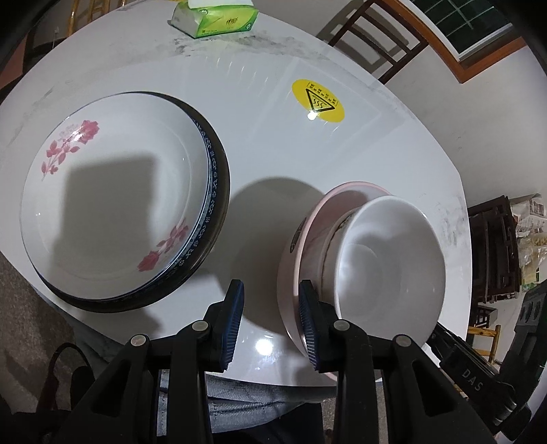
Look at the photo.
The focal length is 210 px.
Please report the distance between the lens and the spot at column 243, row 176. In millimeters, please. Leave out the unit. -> 197
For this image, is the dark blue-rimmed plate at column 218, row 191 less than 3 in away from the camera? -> No
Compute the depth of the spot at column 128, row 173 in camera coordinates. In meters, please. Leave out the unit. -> 0.147
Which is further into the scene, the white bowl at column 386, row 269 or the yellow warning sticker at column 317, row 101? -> yellow warning sticker
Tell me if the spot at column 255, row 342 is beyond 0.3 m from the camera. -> No
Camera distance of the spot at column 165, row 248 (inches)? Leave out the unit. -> 5.1
